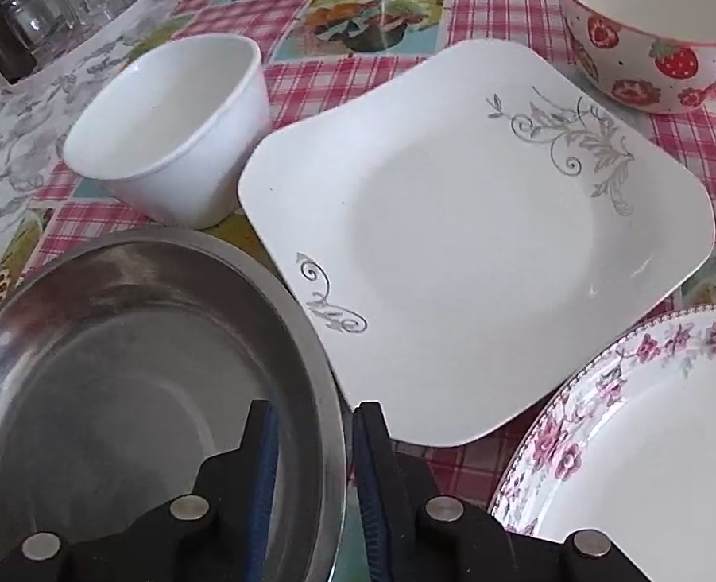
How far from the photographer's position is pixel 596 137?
20.0cm

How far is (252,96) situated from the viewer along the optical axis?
0.22m

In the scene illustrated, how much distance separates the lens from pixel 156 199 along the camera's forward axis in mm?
214

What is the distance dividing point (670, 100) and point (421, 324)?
0.578 ft

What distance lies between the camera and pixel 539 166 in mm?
214

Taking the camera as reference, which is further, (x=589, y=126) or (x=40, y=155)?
(x=40, y=155)

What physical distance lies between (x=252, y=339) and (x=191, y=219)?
89 mm

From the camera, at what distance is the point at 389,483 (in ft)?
0.29

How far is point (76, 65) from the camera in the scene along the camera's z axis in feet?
1.43

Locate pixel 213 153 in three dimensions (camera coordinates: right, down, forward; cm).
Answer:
(-6.5, -6.3, 20.9)

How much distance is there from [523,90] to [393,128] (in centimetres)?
7.0

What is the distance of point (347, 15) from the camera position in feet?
1.08

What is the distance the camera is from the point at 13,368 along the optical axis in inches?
8.29

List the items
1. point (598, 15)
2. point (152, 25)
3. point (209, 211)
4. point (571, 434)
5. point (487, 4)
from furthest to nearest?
point (152, 25)
point (487, 4)
point (209, 211)
point (598, 15)
point (571, 434)

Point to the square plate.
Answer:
[466, 235]

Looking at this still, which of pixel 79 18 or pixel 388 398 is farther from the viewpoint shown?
pixel 79 18

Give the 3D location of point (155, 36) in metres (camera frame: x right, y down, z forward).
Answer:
(-0.193, -0.251, 0.402)

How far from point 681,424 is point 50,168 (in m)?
0.44
